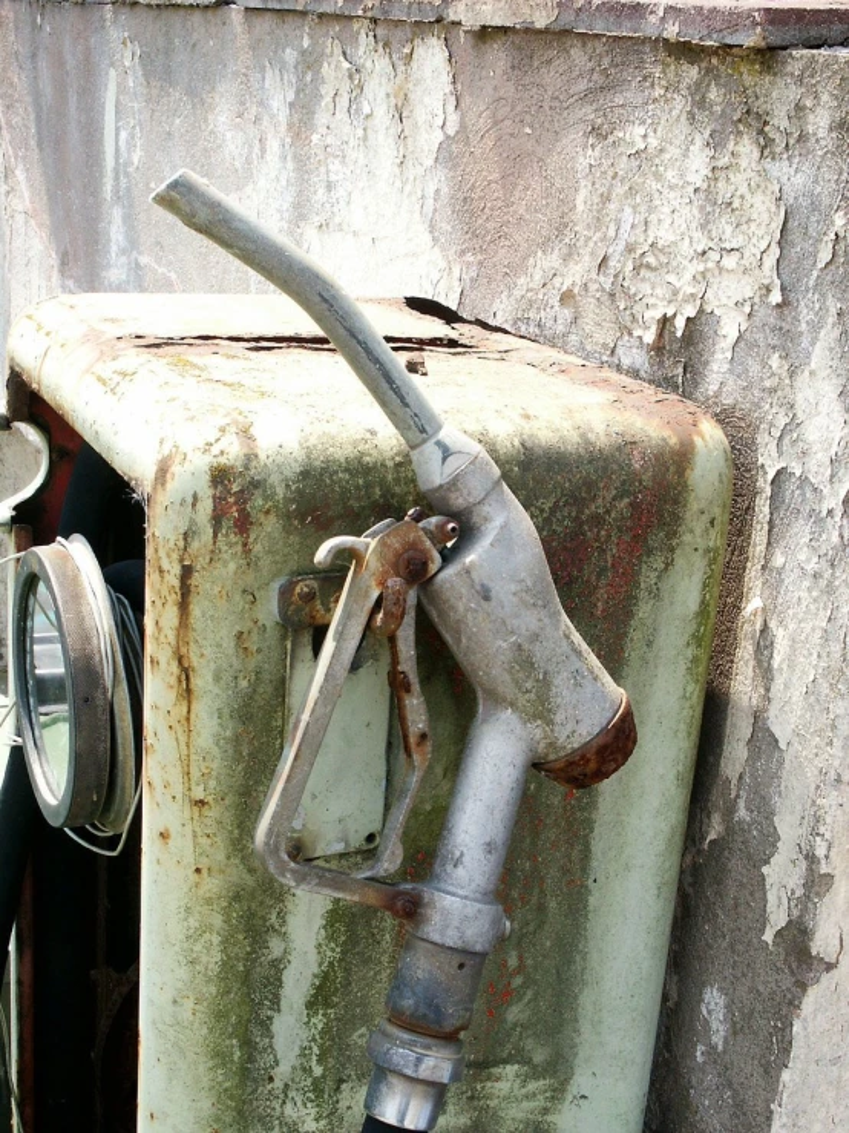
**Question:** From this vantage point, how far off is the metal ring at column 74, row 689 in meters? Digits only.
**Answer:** 1.066

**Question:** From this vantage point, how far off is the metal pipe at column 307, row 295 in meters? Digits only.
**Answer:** 0.886

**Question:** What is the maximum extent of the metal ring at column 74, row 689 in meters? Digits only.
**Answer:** 0.147

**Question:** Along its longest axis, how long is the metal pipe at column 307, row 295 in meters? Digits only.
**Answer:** 0.155

